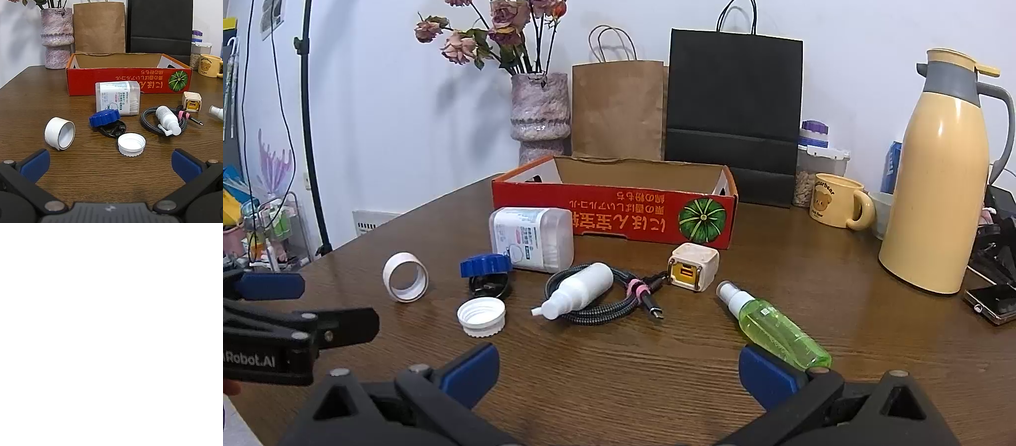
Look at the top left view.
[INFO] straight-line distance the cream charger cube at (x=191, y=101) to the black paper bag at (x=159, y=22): 42.1 cm
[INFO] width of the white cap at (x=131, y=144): 4.1 cm
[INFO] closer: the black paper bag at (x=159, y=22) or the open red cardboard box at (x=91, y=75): the open red cardboard box
